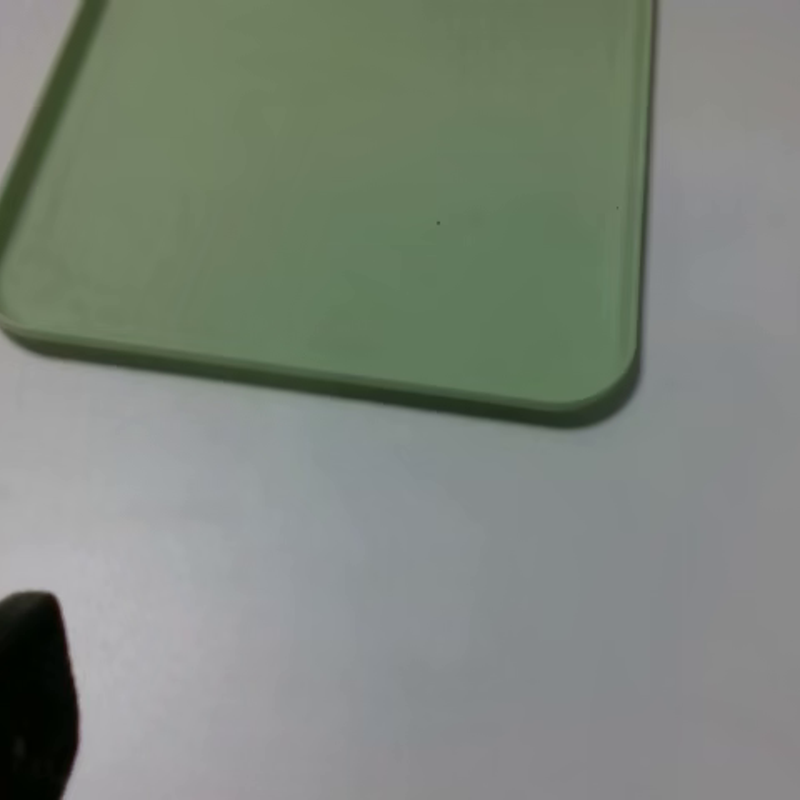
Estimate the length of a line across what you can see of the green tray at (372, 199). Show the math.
Actual size ≈ 27.4 cm
Edge pixels: (3, 187), (643, 213)
Size in the image = √((643 − 3)² + (213 − 187)²) = 641 px
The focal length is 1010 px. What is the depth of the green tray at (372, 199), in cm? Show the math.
Distance = focal length × actual size ÷ size in the image = 1010 × 27.4 ÷ 641 = 43.2 cm
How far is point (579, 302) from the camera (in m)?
0.421
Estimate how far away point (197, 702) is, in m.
0.342
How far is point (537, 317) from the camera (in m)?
0.417
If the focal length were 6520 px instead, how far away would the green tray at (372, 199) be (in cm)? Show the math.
Distance = focal length × actual size ÷ size in the image = 6520 × 27.4 ÷ 641 = 278.7 cm
